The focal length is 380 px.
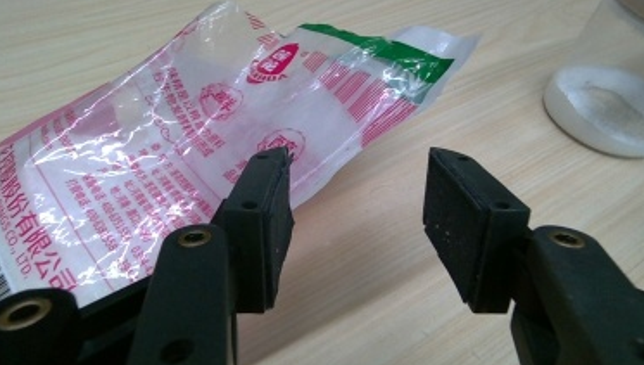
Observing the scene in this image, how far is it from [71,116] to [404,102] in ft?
0.422

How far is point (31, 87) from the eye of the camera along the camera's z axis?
0.240m

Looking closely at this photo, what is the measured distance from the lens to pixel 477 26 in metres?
0.308

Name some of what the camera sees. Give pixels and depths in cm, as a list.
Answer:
- little white powder (610, 109): 20.1 cm
- bag (166, 144): 15.4 cm

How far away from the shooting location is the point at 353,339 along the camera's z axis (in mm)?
154

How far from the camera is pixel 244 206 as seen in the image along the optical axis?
0.080 meters

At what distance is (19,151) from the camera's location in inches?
5.58

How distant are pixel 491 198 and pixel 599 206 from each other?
0.166 m

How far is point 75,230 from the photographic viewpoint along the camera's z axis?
5.01 inches

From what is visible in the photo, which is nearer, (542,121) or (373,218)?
(373,218)

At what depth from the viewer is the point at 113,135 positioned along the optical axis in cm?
14.7

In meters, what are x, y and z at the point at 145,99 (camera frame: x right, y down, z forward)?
(-0.071, -0.034, 0.153)

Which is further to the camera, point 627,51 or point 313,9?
point 313,9

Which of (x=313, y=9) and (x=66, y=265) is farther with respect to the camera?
(x=313, y=9)

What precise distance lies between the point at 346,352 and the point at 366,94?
103mm

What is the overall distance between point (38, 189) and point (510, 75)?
0.935ft

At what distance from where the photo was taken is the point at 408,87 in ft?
0.477

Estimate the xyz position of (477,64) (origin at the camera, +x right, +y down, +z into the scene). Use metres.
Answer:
(0.116, -0.088, 0.274)
